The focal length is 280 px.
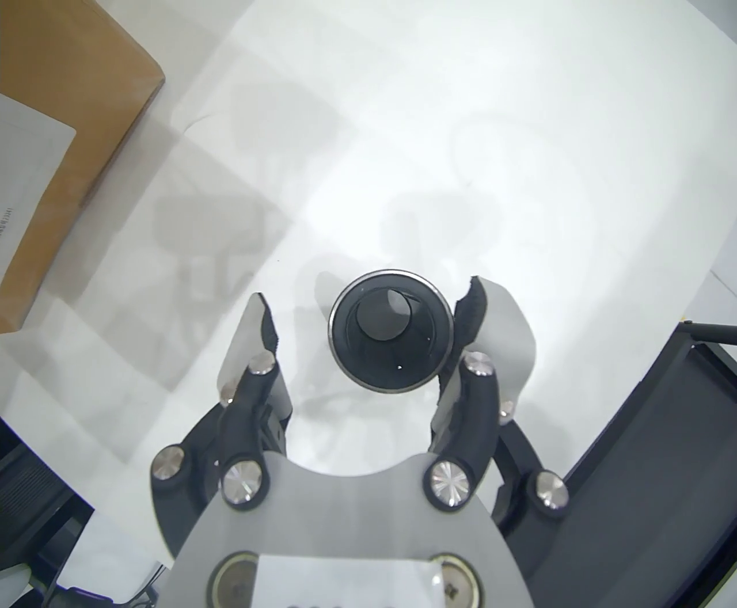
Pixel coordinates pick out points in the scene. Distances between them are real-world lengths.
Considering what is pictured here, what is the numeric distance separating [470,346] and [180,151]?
0.21 m

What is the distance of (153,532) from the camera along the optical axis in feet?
0.63

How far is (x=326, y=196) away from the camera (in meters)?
0.17

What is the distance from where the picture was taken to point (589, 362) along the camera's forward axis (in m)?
0.17

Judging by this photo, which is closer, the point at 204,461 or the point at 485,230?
the point at 204,461

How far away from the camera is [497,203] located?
0.17m

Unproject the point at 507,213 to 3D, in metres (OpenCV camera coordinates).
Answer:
(0.092, -0.051, 0.171)

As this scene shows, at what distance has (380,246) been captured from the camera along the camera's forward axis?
0.576 ft

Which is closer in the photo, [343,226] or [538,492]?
[538,492]

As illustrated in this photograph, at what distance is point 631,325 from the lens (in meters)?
0.17

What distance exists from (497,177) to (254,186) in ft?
0.52

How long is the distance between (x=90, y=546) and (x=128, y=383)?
58.4 cm

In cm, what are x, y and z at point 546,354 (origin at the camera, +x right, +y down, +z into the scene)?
(12.0, 4.1, 17.4)

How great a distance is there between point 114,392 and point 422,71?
12.30 inches

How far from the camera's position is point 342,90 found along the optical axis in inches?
6.78

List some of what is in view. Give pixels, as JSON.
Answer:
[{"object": "black metal-rimmed cylinder", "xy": [390, 336]}]

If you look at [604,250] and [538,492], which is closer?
[538,492]

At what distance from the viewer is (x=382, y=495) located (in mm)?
56
